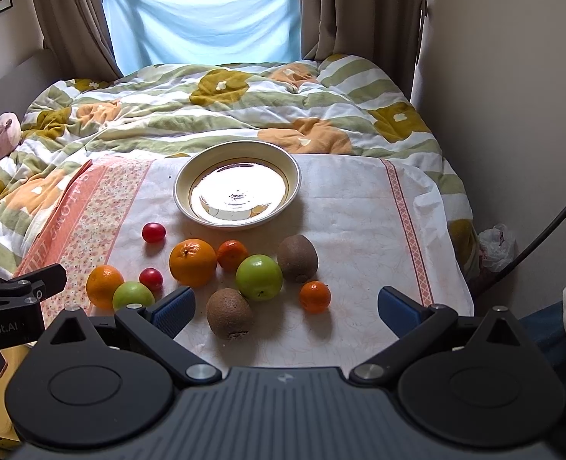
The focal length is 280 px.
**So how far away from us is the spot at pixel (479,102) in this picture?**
It's 77.8 centimetres away.

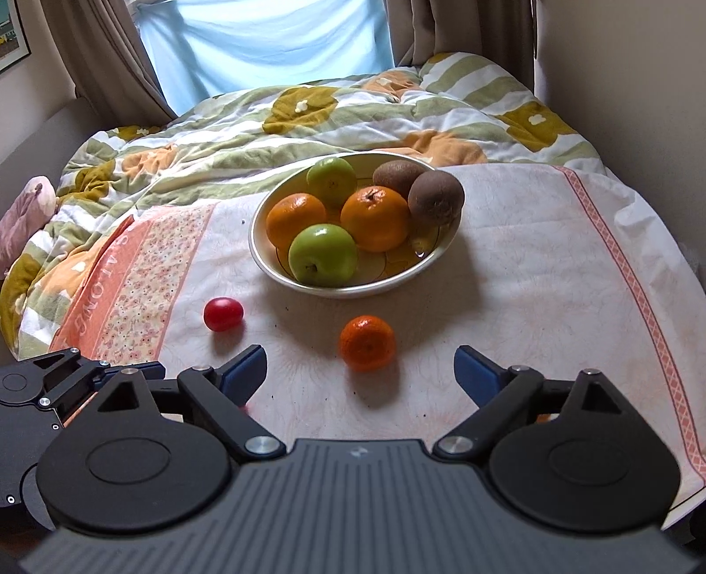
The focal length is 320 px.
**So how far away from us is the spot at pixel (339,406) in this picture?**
It's 21.9 centimetres away.

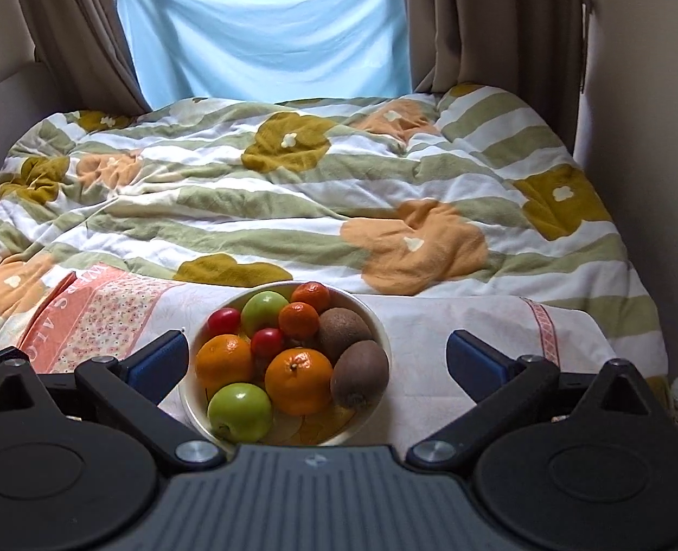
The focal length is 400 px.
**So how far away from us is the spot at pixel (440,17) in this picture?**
It's 96.9 centimetres away.

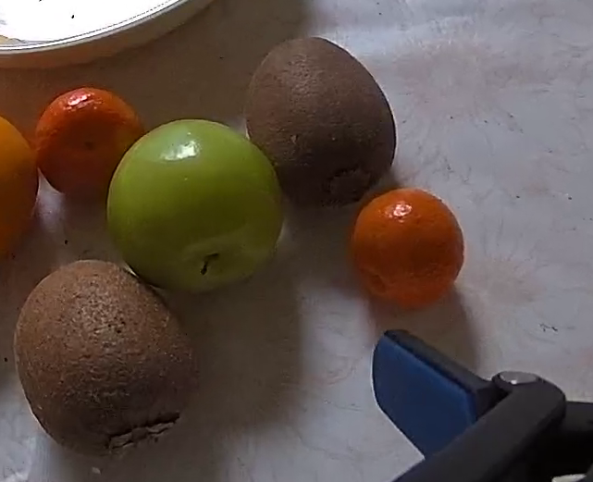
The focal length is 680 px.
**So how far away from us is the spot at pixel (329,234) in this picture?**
It's 24.3 centimetres away.

